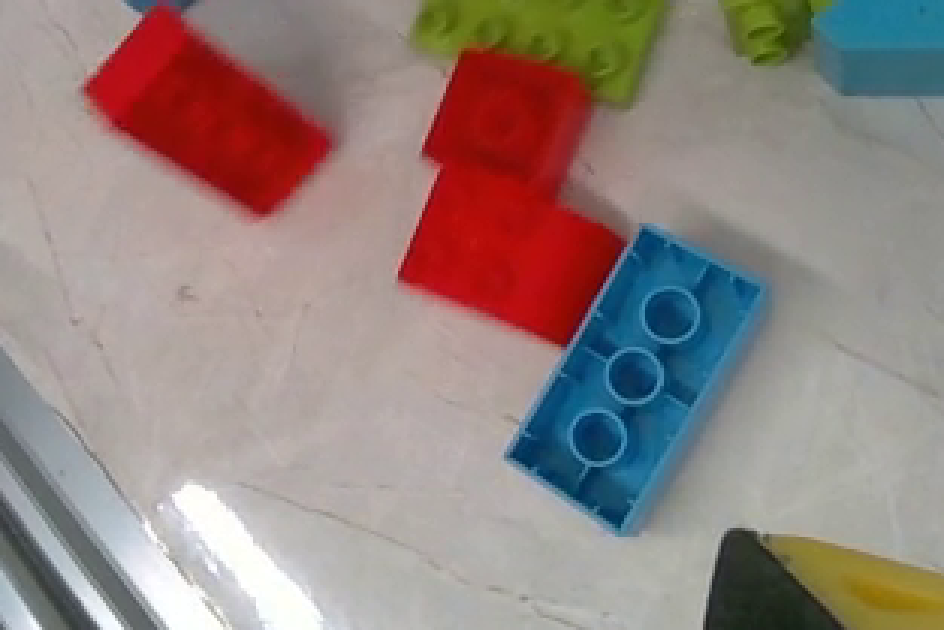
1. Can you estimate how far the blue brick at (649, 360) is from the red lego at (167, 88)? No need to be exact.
around 5 inches
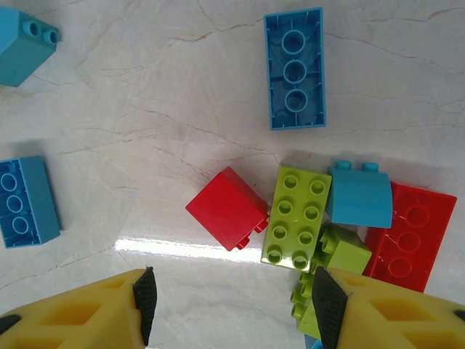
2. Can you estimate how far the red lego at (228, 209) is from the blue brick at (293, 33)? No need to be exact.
around 4 inches
